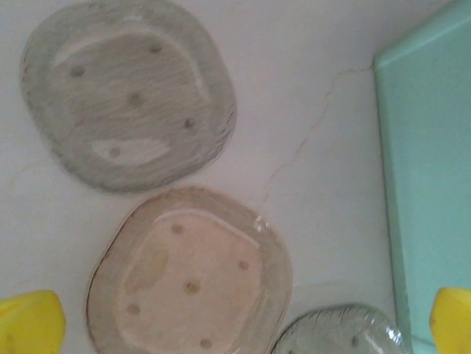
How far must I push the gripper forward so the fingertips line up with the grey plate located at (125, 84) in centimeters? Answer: 21.6
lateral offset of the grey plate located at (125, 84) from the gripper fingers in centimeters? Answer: 9.2 left
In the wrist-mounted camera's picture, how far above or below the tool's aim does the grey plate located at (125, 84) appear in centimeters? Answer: 0.9 up
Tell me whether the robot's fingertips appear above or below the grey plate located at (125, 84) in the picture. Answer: below
